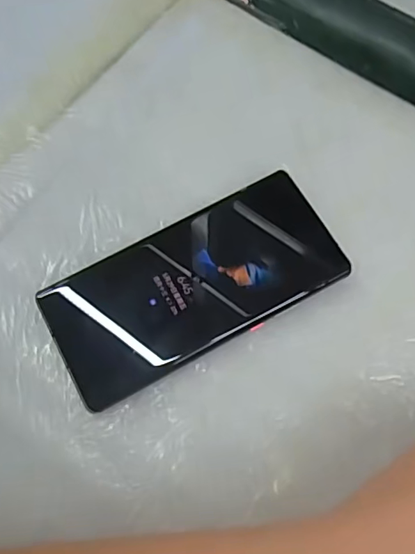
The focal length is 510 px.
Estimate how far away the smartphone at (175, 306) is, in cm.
27.9
